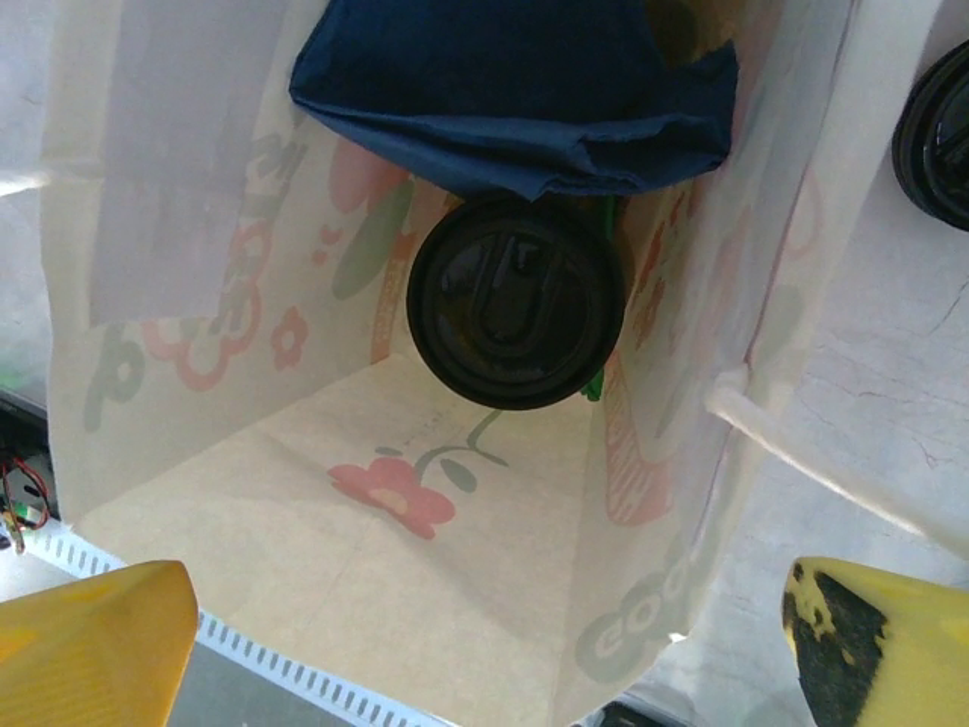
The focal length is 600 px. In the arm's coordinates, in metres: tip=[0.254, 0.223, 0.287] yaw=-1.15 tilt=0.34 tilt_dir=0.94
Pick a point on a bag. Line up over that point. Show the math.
Bag: pixel (303, 500)
Spot straight below the gripper: (548, 392)
Gap right in the picture ≈ -0.059 m
Gap up in the picture ≈ -0.011 m
Picture right, in the arm's axes = (cos(yaw), sin(yaw)) = (cos(-1.15), sin(-1.15)) = (0.408, -0.913)
Picture up, in the arm's axes = (-sin(yaw), cos(yaw)) = (0.913, 0.408)
Move = gap right × picture right + gap up × picture up = -0.059 × (0.408, -0.913) + (-0.011) × (0.913, 0.408) = (-0.034, 0.049) m
New position = tip + move = (0.254, 0.223) + (-0.034, 0.049) = (0.220, 0.272) m
Length of the move = √((-0.034)² + 0.049²) = 0.060 m
Already lined up (within 0.02 m)? 0.060 ≥ 0.02, so no
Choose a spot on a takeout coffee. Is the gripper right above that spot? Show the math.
Takeout coffee: pixel (515, 300)
Spot straight below the gripper: (548, 392)
Gap right in the picture ≈ -0.013 m
Gap up in the picture ≈ 0.037 m
Picture right, in the arm's axes = (cos(yaw), sin(yaw)) = (cos(-1.15), sin(-1.15)) = (0.408, -0.913)
Picture up, in the arm's axes = (-sin(yaw), cos(yaw)) = (0.913, 0.408)
Move = gap right × picture right + gap up × picture up = -0.013 × (0.408, -0.913) + 0.037 × (0.913, 0.408) = (0.028, 0.027) m
New position = tip + move = (0.254, 0.223) + (0.028, 0.027) = (0.282, 0.250) m
Length of the move = √(0.028² + 0.027²) = 0.039 m
Lined up (within 0.02 m)? 0.039 ≥ 0.02, so no
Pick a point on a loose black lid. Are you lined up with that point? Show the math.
Loose black lid: pixel (942, 137)
Spot straight below the gripper: (548, 392)
Gap right in the picture ≈ 0.178 m
Gap up in the picture ≈ 0.108 m
Picture right, in the arm's axes = (cos(yaw), sin(yaw)) = (cos(-1.15), sin(-1.15)) = (0.408, -0.913)
Picture up, in the arm's axes = (-sin(yaw), cos(yaw)) = (0.913, 0.408)
Move = gap right × picture right + gap up × picture up = 0.178 × (0.408, -0.913) + 0.108 × (0.913, 0.408) = (0.171, -0.118) m
New position = tip + move = (0.254, 0.223) + (0.171, -0.118) = (0.425, 0.105) m
Length of the move = √(0.171² + (-0.118)²) = 0.208 m
Lined up (within 0.02 m)? 0.208 ≥ 0.02, so no
